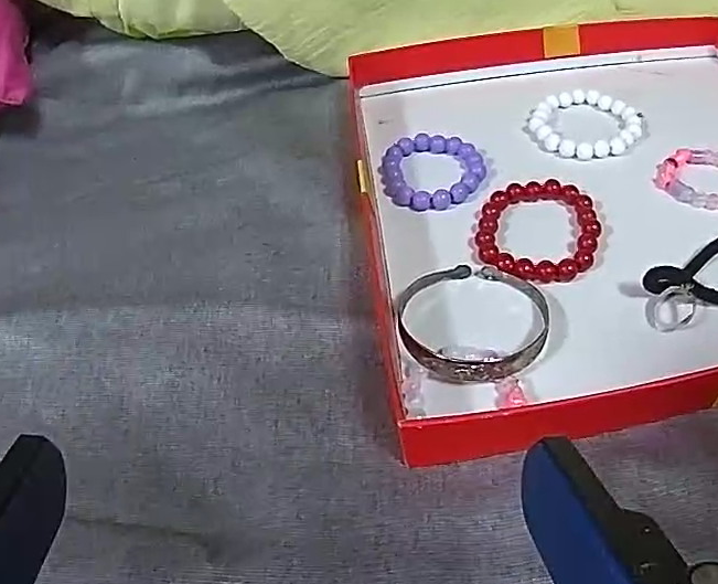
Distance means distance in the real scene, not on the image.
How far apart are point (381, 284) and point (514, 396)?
2.70 inches

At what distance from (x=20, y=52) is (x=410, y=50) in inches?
11.29

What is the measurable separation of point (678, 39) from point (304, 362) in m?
0.333

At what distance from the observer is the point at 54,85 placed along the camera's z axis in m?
0.480

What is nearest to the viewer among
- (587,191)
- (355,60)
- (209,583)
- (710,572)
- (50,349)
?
(710,572)

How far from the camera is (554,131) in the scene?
1.183 feet

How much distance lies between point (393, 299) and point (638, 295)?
10.6 centimetres

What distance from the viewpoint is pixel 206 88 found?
478mm

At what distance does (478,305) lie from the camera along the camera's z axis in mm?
283

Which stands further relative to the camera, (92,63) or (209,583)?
(92,63)

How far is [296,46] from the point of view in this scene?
0.421 m

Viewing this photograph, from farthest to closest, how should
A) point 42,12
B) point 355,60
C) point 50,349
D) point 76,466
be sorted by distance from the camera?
1. point 42,12
2. point 355,60
3. point 50,349
4. point 76,466

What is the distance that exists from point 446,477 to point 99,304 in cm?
18.6

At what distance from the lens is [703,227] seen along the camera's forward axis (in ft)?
0.951

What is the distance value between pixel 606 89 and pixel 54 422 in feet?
1.164

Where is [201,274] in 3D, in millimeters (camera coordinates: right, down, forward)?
(-76, -8, 320)

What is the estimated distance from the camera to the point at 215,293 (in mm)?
309

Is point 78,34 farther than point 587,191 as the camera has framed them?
Yes

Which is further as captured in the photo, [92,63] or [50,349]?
[92,63]

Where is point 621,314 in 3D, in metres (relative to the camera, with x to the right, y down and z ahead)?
(0.109, 0.010, 0.267)

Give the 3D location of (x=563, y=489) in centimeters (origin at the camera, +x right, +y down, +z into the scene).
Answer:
(3.3, 3.2, 10.3)

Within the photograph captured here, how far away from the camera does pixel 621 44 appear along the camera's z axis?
0.401m

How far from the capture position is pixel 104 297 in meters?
0.315
